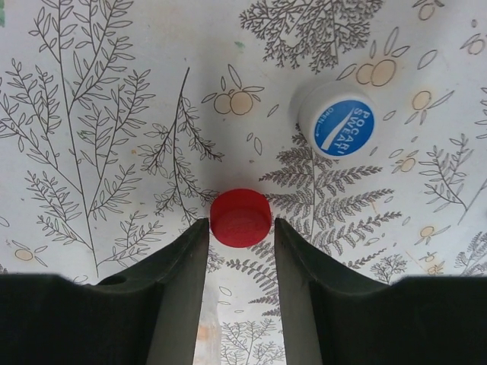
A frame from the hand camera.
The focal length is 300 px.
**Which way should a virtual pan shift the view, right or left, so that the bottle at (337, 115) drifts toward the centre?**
right

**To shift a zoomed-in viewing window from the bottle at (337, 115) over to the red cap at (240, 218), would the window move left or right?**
left

